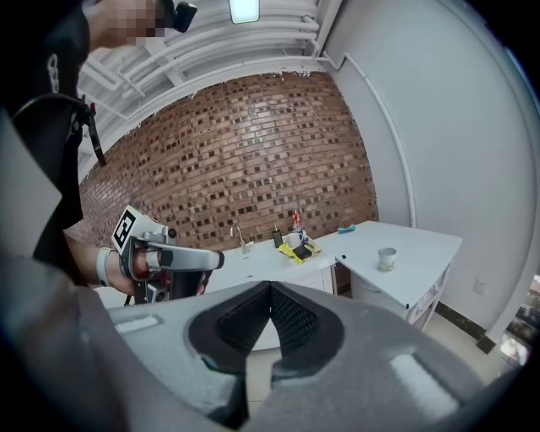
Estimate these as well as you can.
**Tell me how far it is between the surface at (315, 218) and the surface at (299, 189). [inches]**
About 11.2 in.

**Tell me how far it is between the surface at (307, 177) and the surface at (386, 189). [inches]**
About 30.4 in.

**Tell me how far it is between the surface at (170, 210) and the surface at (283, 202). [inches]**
About 40.6 in.

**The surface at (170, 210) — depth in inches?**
About 39.3 in.

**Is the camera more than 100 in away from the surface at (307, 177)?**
No.

